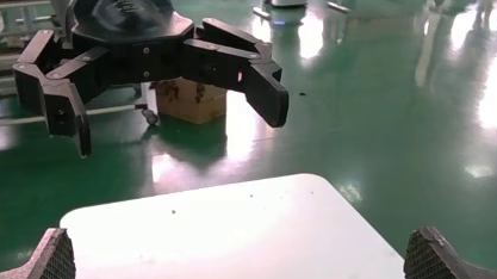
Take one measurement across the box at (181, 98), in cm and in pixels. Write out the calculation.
Real span ≈ 48.2 cm
Endpoints: (156, 92), (225, 110)
Apparent span = √((225 − 156)² + (110 − 92)²) = 71 px
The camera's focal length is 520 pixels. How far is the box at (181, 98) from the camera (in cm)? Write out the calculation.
Distance = focal length × real span ÷ apparent span = 520 × 48.2 ÷ 71 = 353.0 cm
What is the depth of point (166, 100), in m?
3.43
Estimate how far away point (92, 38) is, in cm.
32.6
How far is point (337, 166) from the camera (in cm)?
266.0
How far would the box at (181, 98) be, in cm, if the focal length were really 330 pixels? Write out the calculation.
Distance = focal length × real span ÷ apparent span = 330 × 48.2 ÷ 71 = 224.0 cm
